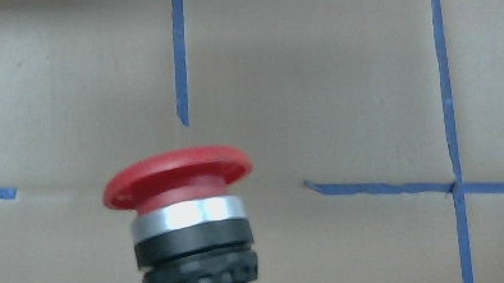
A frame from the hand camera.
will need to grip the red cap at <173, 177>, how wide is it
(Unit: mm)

Somewhere near 13mm.

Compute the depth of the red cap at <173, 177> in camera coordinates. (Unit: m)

0.16m.

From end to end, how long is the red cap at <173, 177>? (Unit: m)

I make the red cap at <173, 177> about 0.04m.

